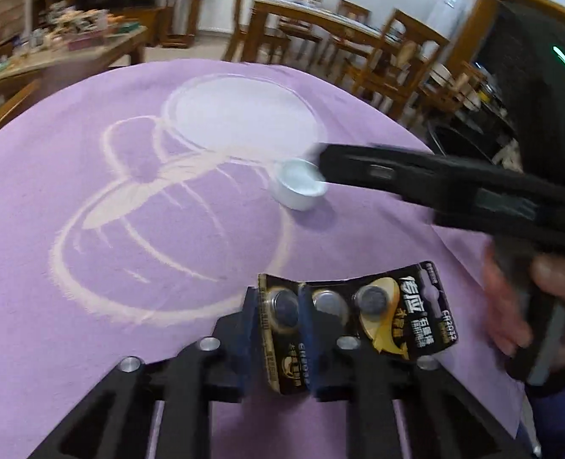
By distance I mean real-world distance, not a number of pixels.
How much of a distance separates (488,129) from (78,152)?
356.7 cm

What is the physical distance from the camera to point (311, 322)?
9.2cm

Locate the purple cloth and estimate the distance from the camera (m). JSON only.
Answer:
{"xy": [73, 287], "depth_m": 0.110}

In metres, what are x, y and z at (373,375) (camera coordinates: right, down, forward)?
(0.026, 0.041, 0.063)

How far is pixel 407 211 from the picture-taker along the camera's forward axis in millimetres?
196

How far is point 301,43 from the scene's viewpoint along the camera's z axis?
2.781m

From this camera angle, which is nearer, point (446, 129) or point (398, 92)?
point (446, 129)

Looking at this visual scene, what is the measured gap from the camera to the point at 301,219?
0.568 feet

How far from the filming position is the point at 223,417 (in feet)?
0.306

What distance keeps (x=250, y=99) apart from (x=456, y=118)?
122.26 inches

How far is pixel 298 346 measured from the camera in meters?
0.109

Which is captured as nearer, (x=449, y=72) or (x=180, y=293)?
(x=180, y=293)

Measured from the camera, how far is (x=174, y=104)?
21.8cm

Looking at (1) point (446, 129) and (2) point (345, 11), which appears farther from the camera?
(2) point (345, 11)

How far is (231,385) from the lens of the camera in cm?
6.5

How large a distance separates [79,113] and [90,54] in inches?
55.10

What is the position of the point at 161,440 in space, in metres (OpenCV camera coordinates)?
(-0.027, 0.047, 0.040)

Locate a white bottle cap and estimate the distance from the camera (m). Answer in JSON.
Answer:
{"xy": [299, 184], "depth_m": 0.174}

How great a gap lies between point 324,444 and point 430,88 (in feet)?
11.134
